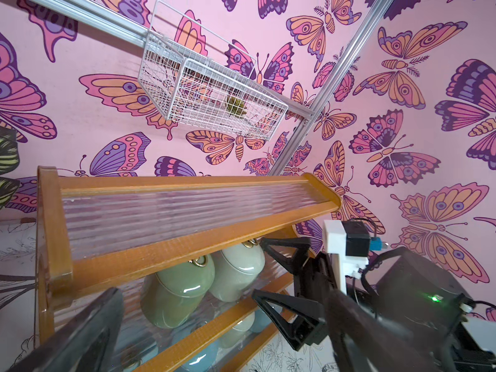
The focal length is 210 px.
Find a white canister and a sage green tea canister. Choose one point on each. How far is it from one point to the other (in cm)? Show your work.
White canister: at (240, 260), depth ≈ 28.4 cm
Sage green tea canister: at (176, 287), depth ≈ 21.9 cm
Offset across the image ≈ 7.2 cm
Depth offset = 28.4 - 21.9 = 6.5 cm
Total distance = √(offset across the image² + depth offset²) = √(7.2² + 6.5²) = 9.7 cm
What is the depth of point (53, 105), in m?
0.37
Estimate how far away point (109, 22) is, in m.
0.33
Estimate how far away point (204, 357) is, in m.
0.30
